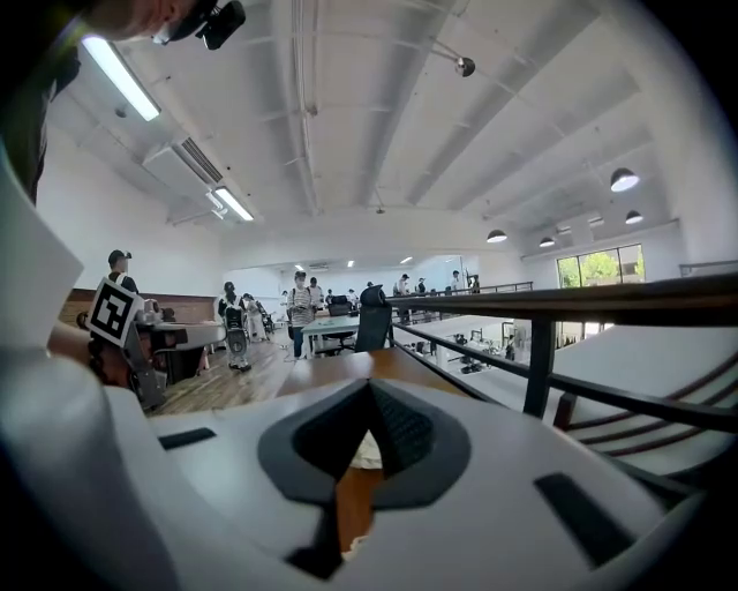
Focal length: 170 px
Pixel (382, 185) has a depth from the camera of 354.9 centimeters.
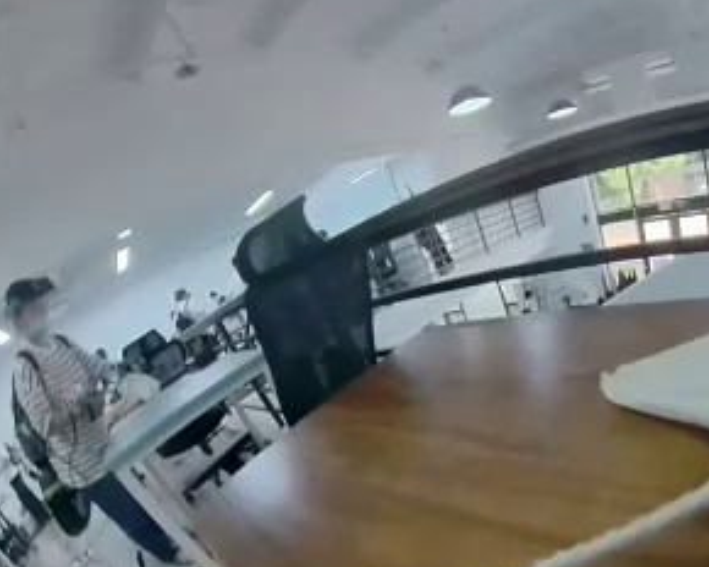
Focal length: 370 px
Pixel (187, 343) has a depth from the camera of 291.1 centimeters.
